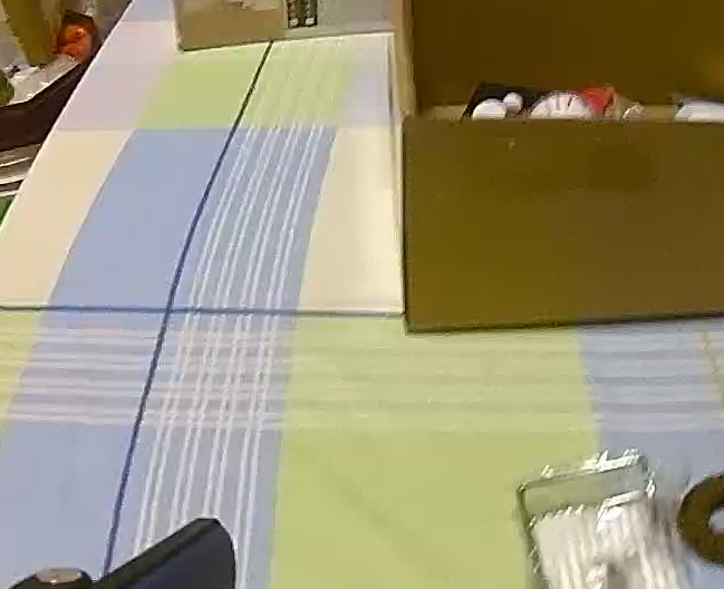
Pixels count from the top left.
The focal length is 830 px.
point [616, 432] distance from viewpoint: 37.1 cm
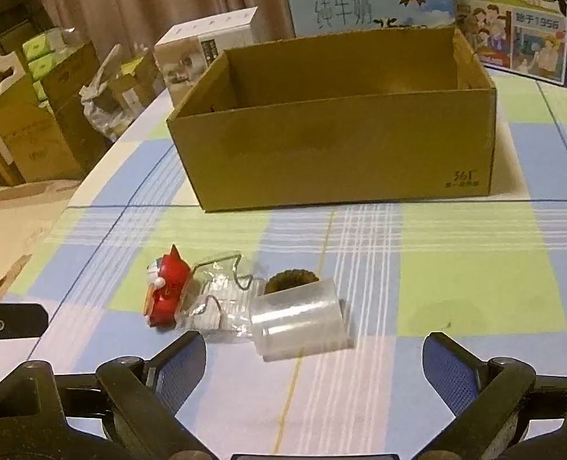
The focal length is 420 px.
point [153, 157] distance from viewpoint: 64.0 cm
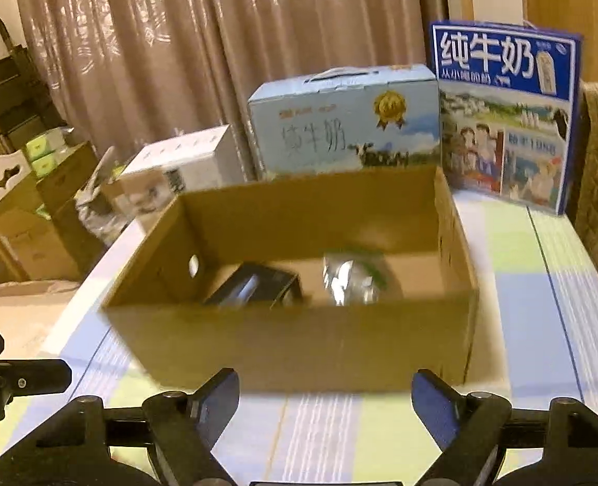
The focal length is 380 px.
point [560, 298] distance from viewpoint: 38.1 cm
